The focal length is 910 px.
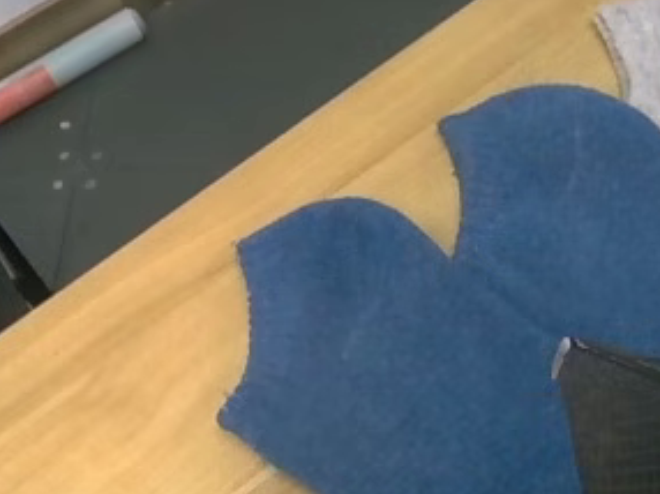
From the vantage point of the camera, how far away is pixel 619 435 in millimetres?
96

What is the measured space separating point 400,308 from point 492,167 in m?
0.065

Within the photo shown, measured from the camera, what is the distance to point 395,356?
29.7 cm

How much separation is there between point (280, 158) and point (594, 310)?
0.130m

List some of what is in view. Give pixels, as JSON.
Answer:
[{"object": "blue socks", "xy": [557, 352]}]

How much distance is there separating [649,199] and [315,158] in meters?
0.120

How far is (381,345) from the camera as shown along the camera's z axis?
0.986ft

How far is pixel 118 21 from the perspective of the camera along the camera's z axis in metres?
1.206

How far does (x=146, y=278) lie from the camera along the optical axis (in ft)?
1.100

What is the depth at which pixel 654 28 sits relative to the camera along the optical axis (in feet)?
1.163

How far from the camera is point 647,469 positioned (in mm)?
90

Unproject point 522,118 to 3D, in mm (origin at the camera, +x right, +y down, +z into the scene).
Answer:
(69, -46, 339)

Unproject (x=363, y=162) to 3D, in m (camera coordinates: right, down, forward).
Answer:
(0.012, -0.032, 0.352)

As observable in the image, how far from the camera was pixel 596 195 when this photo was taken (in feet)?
1.061

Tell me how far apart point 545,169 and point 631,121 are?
1.28 inches
